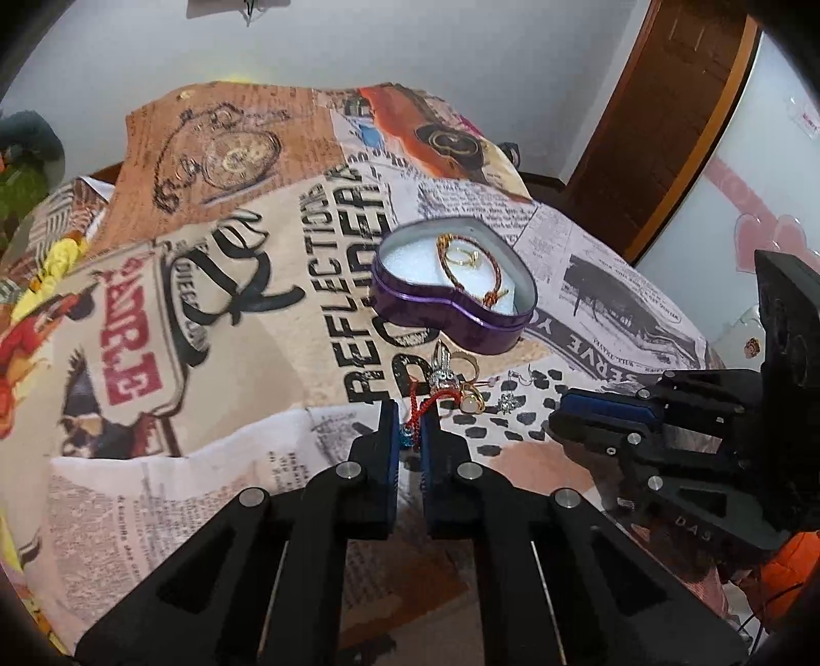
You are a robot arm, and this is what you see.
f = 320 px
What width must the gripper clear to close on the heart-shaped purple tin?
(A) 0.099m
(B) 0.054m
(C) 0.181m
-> A
